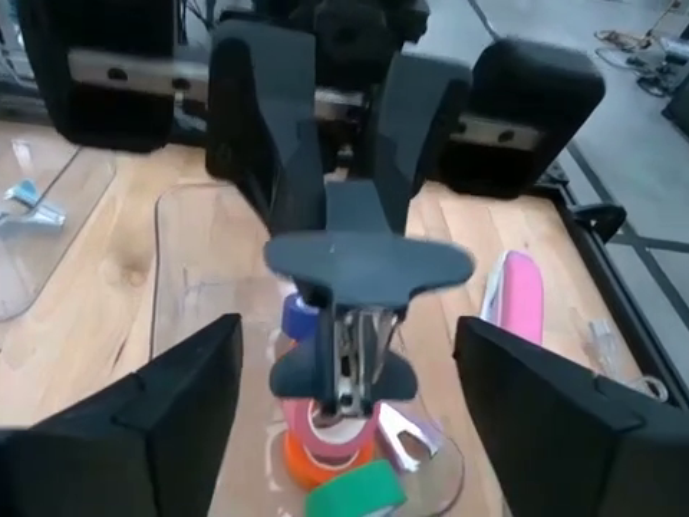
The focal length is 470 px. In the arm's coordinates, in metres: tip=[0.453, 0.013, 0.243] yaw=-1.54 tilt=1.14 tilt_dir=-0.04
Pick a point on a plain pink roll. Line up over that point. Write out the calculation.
Plain pink roll: at (335, 443)
Where the gripper would land: (354, 336)
Gap right in the image: about 0.036 m, ignoring height (the point only appears left of the landing spot because of the viewpoint)
Gap up in the image: about 0.061 m, ignoring height (the point only appears below the landing spot because of the viewpoint)
Image right, in the arm's axes = (cos(yaw), sin(yaw)) = (cos(-1.54), sin(-1.54)) = (0.031, -1.000)
Image up, in the arm's axes = (-sin(yaw), cos(yaw)) = (1.000, 0.031)
Move = gap right * image right + gap up * image up = 0.036 * (0.031, -1.000) + 0.061 * (1.000, 0.031) = (0.062, -0.034) m
New position = tip + move = (0.453, 0.013) + (0.062, -0.034) = (0.515, -0.021) m
Length of the move = sqrt(0.062^2 + (-0.034)^2) = 0.071 m
Lined up before moving (within 0.02 m)? 0.071 >= 0.02, so no
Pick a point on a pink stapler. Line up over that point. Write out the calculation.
Pink stapler: at (514, 296)
Where the gripper would land: (354, 336)
Gap right in the image: about 0.196 m
Gap up in the image: about 0.191 m
Image right, in the arm's axes = (cos(yaw), sin(yaw)) = (cos(-1.54), sin(-1.54)) = (0.031, -1.000)
Image up, in the arm's axes = (-sin(yaw), cos(yaw)) = (1.000, 0.031)
Move = gap right * image right + gap up * image up = 0.196 * (0.031, -1.000) + 0.191 * (1.000, 0.031) = (0.197, -0.190) m
New position = tip + move = (0.453, 0.013) + (0.197, -0.190) = (0.650, -0.177) m
Length of the move = sqrt(0.197^2 + (-0.190)^2) = 0.274 m
Lined up before moving (within 0.02 m)? 0.274 >= 0.02, so no
